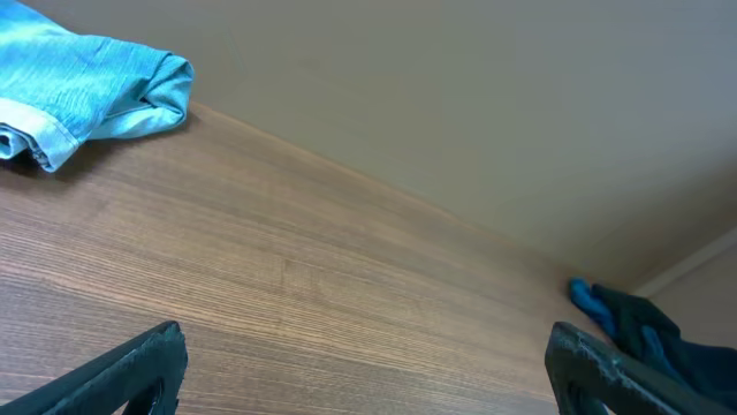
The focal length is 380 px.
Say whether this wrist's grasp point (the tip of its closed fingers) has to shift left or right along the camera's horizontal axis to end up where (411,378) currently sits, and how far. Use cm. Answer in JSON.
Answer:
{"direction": "right", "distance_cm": 3.9}

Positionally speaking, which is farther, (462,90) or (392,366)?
(462,90)

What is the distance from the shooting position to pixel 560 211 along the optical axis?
29.99 inches

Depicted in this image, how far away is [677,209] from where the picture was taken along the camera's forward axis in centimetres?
79.3

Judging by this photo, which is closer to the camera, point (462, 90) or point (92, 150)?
point (92, 150)

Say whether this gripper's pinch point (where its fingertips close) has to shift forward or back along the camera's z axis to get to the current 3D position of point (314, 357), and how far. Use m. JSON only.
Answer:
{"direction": "forward", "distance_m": 0.212}

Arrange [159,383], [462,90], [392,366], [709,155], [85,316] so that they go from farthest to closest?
1. [709,155]
2. [462,90]
3. [392,366]
4. [85,316]
5. [159,383]

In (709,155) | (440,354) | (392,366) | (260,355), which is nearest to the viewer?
(260,355)

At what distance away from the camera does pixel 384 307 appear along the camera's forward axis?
40.6 centimetres

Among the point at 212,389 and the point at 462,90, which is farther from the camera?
the point at 462,90

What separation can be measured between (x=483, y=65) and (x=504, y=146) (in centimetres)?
15.6

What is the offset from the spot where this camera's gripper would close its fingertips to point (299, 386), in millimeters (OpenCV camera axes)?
(-52, 100, 185)

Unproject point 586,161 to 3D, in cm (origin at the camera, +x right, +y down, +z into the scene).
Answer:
(40.2, -8.7, 69.0)

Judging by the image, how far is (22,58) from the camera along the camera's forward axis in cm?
34.7

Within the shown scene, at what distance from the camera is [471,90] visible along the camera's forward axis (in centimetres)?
58.3

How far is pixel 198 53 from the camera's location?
510 millimetres

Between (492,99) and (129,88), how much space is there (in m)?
0.50

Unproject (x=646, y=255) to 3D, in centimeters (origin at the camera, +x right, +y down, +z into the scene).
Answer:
(65.6, 11.1, 87.9)

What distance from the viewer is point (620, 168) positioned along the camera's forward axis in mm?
708

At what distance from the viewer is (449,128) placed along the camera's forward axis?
62.0 centimetres

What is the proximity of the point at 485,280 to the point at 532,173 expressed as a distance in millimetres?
242

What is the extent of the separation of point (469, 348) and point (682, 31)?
571 millimetres

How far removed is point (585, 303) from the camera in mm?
702

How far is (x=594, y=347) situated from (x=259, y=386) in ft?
0.80

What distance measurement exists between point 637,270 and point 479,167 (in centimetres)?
56.3

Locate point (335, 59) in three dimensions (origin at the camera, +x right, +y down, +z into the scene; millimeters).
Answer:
(-49, -213, 533)

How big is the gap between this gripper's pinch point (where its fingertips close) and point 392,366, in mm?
274
